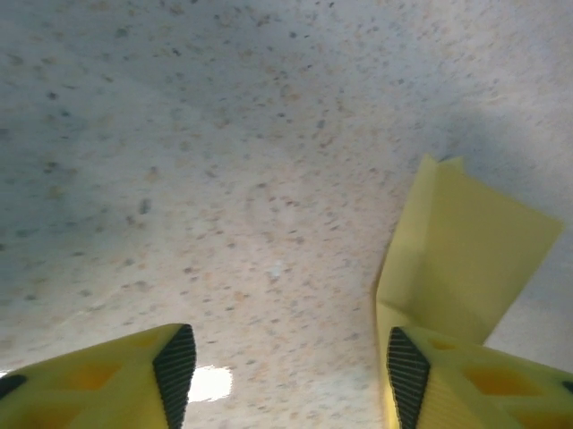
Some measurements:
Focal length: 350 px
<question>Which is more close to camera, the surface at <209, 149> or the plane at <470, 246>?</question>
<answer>Should be the surface at <209, 149>.</answer>
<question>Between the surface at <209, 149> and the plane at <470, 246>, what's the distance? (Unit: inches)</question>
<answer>Around 7.2 inches.</answer>
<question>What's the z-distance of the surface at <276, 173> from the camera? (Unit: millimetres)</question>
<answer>150 millimetres from the camera.</answer>
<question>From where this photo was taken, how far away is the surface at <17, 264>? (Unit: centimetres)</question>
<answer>Estimated at 10.0 centimetres.</answer>
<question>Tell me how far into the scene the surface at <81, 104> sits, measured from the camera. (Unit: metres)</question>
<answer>Roughly 0.104 metres.</answer>
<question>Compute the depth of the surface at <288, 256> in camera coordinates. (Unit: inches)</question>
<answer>The depth is 6.3 inches.</answer>
